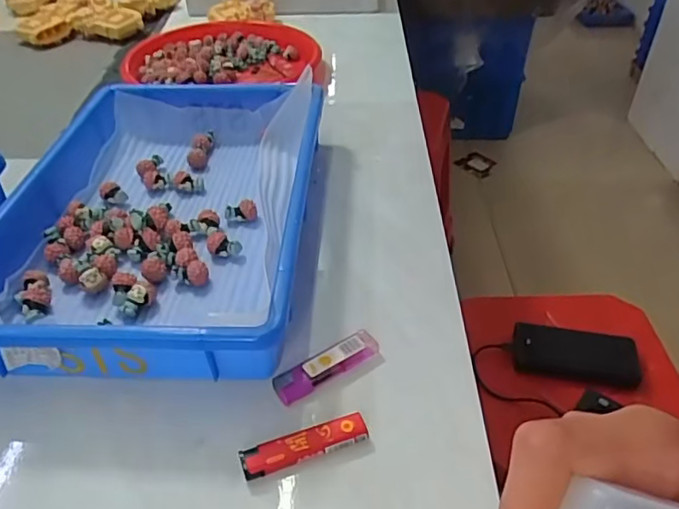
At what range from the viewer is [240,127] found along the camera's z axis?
2.144 ft

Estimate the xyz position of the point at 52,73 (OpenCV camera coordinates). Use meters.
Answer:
(-0.471, -0.298, 0.947)

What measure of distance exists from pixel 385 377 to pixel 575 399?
1.395 feet

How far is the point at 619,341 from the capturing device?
792mm

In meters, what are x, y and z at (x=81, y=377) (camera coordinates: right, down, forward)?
(-0.180, 0.086, 0.403)

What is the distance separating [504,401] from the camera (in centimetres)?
72.5

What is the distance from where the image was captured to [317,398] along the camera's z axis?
38.6cm

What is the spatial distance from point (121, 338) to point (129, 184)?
0.956 ft

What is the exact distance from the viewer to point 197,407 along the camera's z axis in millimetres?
387

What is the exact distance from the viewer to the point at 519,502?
0.16 m

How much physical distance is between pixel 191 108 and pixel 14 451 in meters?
0.40

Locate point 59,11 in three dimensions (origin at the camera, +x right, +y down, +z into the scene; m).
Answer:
(-0.444, -0.386, 0.915)

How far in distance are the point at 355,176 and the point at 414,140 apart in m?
0.07

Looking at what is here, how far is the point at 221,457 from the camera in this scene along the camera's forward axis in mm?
360

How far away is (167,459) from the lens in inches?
14.27

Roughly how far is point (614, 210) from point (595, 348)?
1.35 metres

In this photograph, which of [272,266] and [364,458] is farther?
[272,266]

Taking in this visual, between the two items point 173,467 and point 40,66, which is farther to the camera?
point 40,66

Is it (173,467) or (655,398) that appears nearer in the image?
(173,467)

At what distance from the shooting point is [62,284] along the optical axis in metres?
0.47

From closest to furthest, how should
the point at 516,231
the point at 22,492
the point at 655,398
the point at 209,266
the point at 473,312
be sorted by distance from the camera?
1. the point at 22,492
2. the point at 209,266
3. the point at 655,398
4. the point at 473,312
5. the point at 516,231

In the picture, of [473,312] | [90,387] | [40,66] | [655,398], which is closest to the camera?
[90,387]

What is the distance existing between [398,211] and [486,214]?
1409 mm
